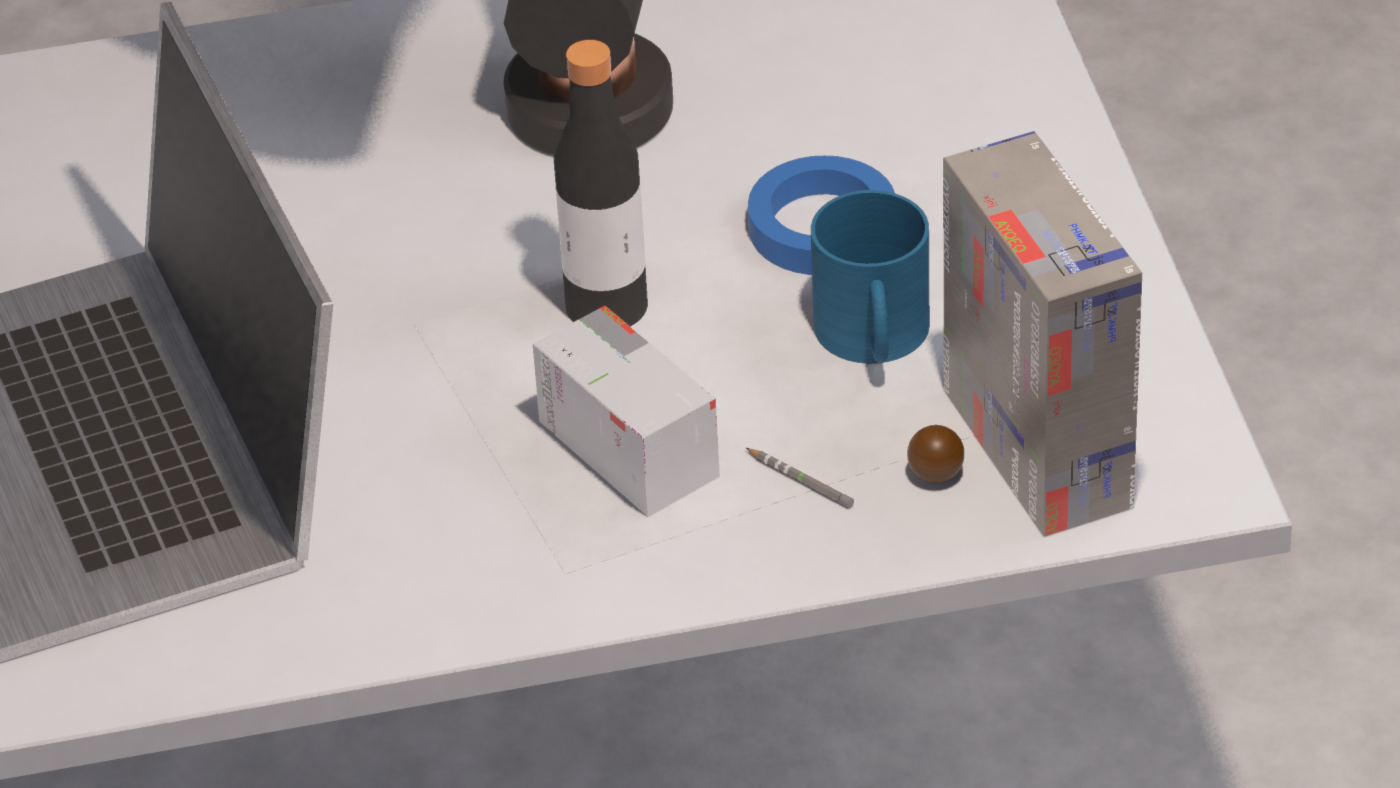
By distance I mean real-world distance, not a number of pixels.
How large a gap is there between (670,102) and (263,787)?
75.9 cm

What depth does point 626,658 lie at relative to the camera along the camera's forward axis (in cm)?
286.7

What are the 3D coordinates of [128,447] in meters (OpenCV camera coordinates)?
(-0.400, 0.037, 2.997)

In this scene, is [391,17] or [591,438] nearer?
[591,438]

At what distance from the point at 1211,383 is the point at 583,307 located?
1.481ft

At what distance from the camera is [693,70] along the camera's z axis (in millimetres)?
3309

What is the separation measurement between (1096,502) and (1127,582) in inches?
34.60

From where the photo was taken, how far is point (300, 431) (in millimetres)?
2857

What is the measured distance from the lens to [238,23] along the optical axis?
3377 millimetres

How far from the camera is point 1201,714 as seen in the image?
3.655 metres

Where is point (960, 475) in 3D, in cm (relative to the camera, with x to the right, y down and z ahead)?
(18.0, 5.6, 296.0)

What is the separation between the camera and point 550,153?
3.233 meters

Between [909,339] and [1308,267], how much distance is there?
1124 millimetres

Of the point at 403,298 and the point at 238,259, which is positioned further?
the point at 403,298

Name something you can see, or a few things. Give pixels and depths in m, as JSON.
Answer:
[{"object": "mug", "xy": [870, 276], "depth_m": 2.993}, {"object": "box", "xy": [1041, 331], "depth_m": 2.796}]

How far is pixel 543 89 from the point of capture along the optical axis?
3242 millimetres

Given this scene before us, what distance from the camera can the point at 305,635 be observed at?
2.871 m
